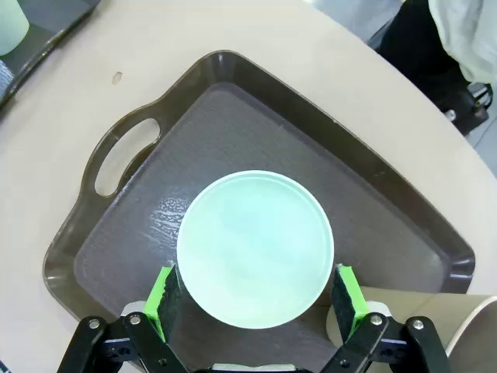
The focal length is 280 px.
**Should a person facing the camera turn right to look at the tan cup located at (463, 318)?
[1] yes
[2] no**
[2] no

**Turned upside down by a half turn, would the image show the tan cup in its left half?
[1] no
[2] yes**
[2] yes

